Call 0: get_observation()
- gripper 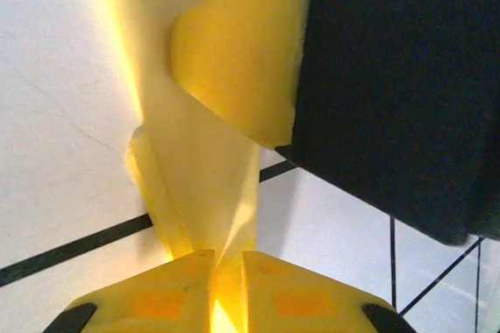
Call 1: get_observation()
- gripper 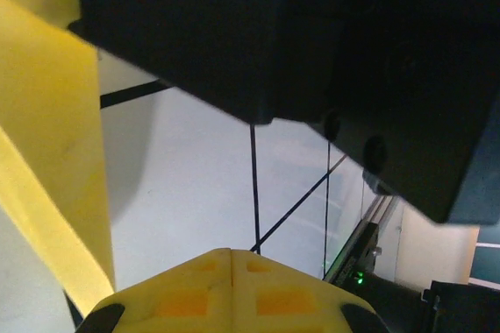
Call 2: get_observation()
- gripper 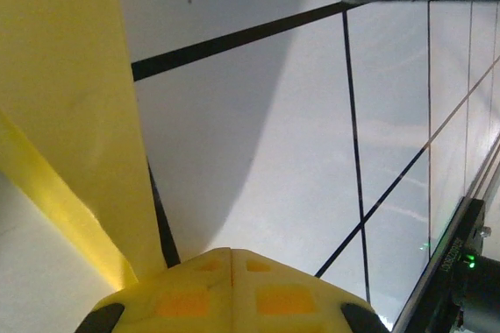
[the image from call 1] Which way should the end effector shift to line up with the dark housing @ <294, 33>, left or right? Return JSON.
{"estimate": "right"}
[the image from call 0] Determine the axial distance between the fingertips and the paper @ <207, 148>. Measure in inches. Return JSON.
{"estimate_in": 0.5}
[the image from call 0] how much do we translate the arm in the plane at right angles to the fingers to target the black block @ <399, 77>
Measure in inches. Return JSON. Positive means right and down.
{"right_in": 1.0, "down_in": -2.3}
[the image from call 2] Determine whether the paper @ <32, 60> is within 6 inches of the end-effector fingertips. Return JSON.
{"estimate": true}
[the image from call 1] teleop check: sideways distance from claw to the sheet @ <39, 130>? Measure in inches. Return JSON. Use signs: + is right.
{"right_in": -1.9}
